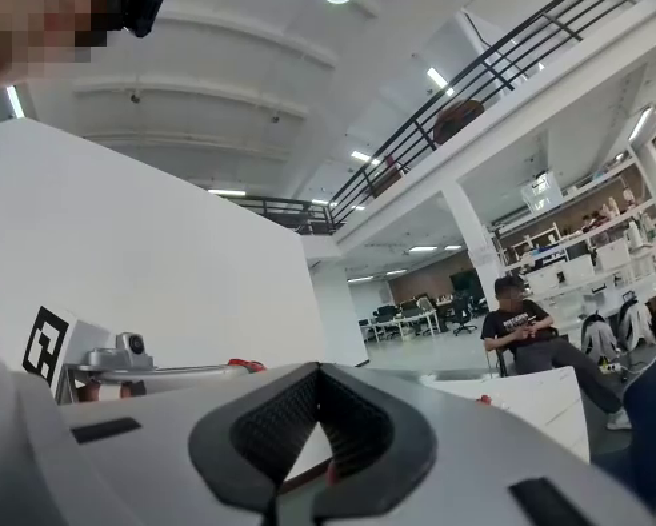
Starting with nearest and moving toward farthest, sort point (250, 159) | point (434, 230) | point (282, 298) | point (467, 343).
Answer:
point (282, 298) → point (467, 343) → point (434, 230) → point (250, 159)

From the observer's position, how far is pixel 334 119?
3.955 meters

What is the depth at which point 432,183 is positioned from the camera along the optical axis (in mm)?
2412

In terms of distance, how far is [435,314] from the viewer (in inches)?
206.81

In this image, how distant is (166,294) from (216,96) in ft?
15.092

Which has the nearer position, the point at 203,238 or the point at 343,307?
the point at 203,238

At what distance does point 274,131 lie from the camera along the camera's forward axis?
460.5 centimetres

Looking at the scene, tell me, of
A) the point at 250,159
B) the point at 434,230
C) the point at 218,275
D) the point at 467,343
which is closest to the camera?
the point at 218,275

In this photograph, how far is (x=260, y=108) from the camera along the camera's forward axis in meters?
3.884

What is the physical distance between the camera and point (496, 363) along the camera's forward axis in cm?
194.4

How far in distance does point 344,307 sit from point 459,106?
15.256 ft

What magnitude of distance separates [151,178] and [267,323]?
140.7 cm

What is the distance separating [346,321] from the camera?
16.169 ft

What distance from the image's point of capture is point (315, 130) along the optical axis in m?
4.361

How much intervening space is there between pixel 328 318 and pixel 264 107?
519.9 centimetres

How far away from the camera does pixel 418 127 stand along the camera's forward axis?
8.440 ft

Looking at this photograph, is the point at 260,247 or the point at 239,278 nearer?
the point at 239,278

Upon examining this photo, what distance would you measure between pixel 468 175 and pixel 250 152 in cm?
512.8

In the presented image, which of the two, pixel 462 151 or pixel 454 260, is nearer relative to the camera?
pixel 462 151

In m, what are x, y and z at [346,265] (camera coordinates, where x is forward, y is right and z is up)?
(5.381, 0.482, -0.052)

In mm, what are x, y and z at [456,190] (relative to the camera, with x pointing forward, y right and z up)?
(2173, 1575, 896)

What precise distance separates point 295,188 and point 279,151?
1.176m

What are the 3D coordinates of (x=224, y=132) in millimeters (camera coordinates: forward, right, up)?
(4202, -2543, 3250)
